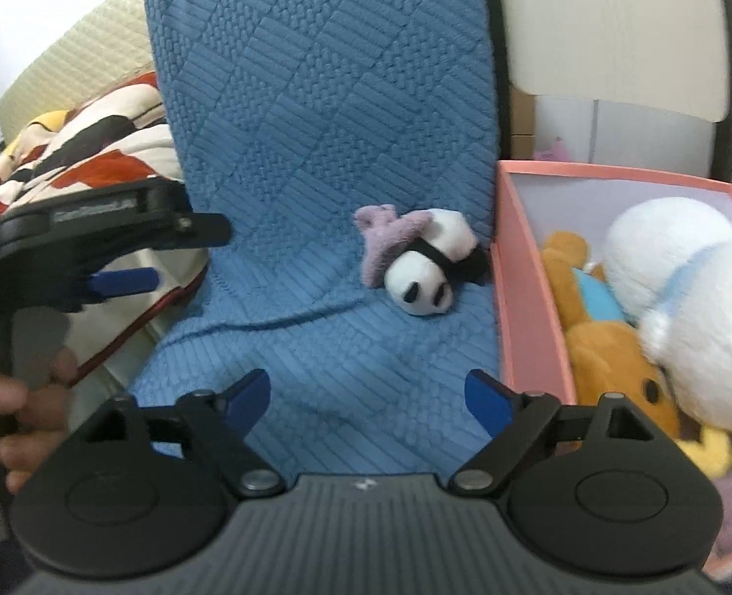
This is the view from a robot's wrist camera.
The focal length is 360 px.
depth from camera for the small panda plush at (423, 279)

307mm

Camera-to-brown bear plush at (607, 357) range?

154mm

Work out how far point (456, 95) is from the camera's viewpoint.

249mm

